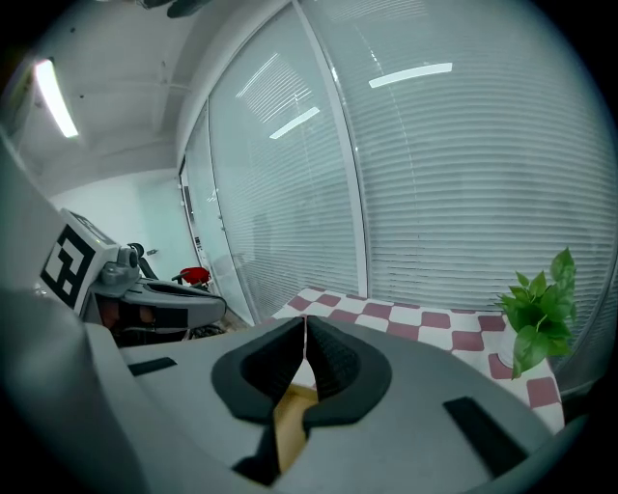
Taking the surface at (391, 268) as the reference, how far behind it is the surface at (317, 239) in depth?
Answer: 15.0 cm
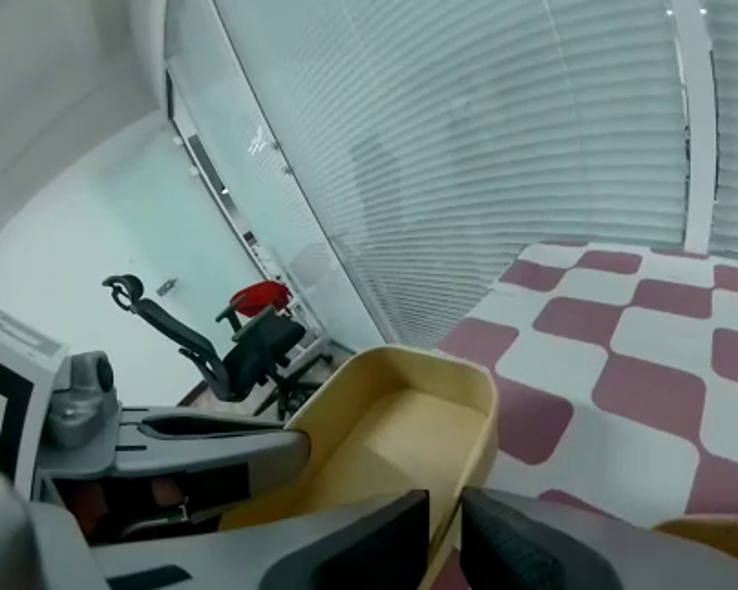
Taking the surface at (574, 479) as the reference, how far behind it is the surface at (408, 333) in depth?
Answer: 97.2 cm
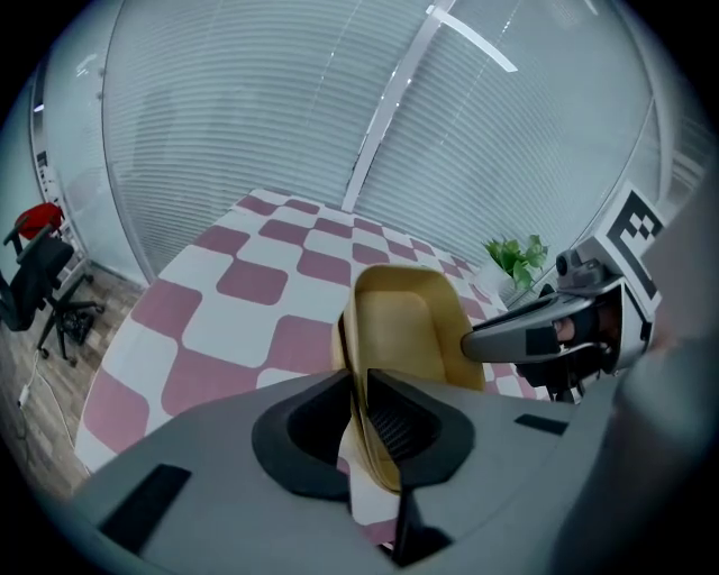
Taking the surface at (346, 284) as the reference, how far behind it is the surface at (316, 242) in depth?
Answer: 4.6 cm
